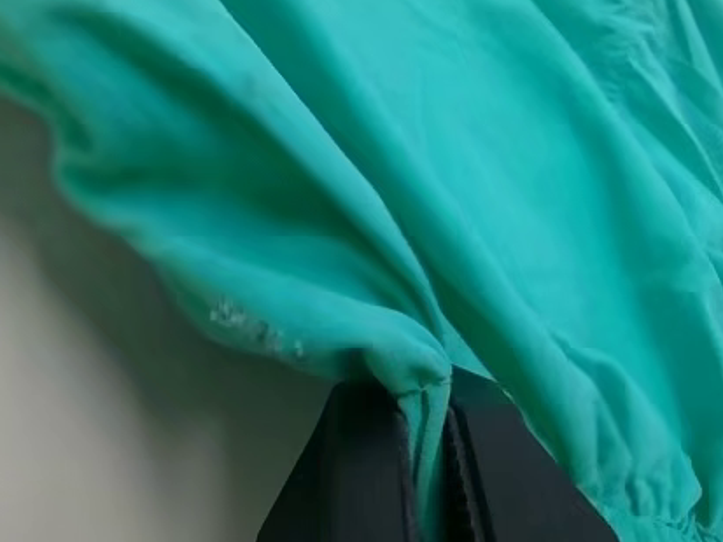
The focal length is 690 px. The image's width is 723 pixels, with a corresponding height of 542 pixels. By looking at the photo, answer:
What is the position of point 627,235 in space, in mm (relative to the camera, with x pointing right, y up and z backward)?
(62, 8, -163)

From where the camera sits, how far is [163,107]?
81 mm

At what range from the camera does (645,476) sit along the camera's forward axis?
118 mm

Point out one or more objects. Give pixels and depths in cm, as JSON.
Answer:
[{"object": "shorts", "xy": [520, 144], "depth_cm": 16.2}]

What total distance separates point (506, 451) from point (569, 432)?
0.041 metres

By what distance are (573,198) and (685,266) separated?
29mm

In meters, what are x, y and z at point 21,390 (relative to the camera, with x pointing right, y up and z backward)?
(-0.047, -0.017, -0.093)

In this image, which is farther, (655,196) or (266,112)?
(655,196)

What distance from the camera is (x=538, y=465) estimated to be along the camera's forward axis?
0.071 m

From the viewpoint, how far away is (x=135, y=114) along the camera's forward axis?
8.0cm

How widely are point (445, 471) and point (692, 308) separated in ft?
0.328

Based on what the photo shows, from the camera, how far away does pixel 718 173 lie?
0.205 m

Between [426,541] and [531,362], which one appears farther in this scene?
[531,362]

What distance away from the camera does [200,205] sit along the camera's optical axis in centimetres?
8.6

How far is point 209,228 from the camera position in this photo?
0.277ft

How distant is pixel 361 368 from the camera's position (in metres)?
0.078

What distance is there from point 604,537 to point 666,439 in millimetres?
69

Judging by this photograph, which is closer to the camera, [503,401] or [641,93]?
[503,401]
